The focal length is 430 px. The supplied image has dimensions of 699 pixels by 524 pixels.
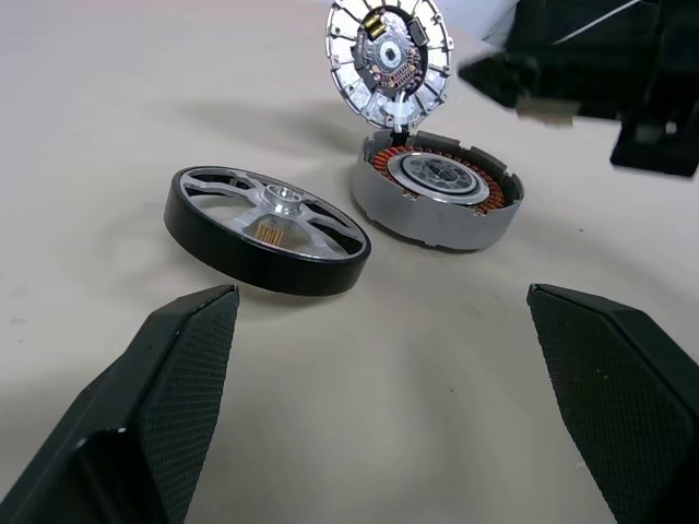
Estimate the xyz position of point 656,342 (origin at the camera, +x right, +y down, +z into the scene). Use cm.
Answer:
(4.9, 1.2, 6.7)

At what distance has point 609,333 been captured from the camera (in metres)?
0.072

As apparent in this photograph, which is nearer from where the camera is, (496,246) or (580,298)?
(580,298)

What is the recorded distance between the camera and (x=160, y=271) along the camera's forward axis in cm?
17.7

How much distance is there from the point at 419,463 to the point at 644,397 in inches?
3.16

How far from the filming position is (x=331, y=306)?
179 mm

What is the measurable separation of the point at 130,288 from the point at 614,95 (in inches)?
7.80

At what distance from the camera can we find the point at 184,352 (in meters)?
0.070

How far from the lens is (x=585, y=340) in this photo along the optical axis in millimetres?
79

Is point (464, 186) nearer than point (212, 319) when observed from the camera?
No

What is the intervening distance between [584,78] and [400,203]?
93 mm

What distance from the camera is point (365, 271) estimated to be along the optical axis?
20.5cm

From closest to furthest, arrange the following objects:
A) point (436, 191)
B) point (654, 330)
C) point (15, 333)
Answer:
1. point (654, 330)
2. point (15, 333)
3. point (436, 191)

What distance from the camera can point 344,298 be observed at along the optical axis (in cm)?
18.5

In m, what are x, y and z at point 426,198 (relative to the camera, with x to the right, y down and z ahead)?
(0.038, -0.034, 0.211)

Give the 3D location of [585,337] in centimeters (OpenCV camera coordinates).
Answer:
(4.4, 1.3, 7.9)

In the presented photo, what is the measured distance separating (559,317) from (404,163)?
16.2cm

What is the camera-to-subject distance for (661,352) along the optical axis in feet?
0.215

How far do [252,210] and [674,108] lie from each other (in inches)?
6.22

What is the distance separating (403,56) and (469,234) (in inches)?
4.74

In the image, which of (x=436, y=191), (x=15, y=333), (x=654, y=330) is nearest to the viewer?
(x=654, y=330)

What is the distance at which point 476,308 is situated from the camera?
20.1cm

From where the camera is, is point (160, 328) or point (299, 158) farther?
point (299, 158)
